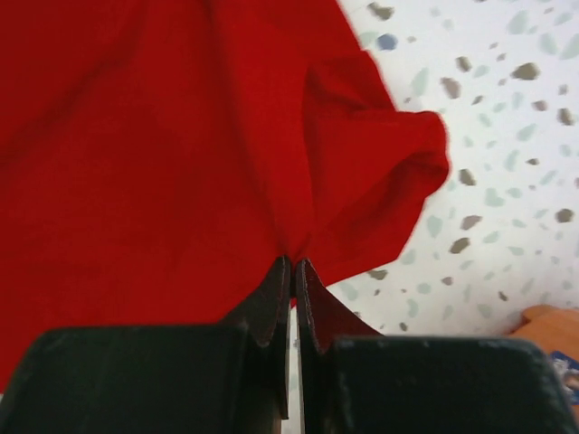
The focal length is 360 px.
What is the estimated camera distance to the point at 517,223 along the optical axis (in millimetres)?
327

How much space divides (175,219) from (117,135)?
0.230 feet

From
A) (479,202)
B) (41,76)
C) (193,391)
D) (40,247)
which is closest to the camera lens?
(193,391)

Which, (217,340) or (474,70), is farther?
(474,70)

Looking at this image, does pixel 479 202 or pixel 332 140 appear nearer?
pixel 332 140

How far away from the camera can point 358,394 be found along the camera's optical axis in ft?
0.100

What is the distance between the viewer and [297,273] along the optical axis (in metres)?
0.124

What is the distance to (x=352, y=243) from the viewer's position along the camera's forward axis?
289 millimetres

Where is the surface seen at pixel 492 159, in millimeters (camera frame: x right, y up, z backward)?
(171, 55, -308)

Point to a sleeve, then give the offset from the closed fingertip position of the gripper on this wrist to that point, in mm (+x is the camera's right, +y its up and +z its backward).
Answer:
(380, 172), offset (62, 54, -108)

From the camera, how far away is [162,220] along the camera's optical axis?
263 millimetres

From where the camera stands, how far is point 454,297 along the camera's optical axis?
1.081 feet

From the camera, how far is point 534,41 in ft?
0.961

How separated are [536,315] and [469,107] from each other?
8.20 inches

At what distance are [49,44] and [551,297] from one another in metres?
0.471

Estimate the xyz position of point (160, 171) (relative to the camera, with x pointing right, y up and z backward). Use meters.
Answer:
(-0.098, 0.037, -0.255)

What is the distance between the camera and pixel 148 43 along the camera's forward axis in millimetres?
236
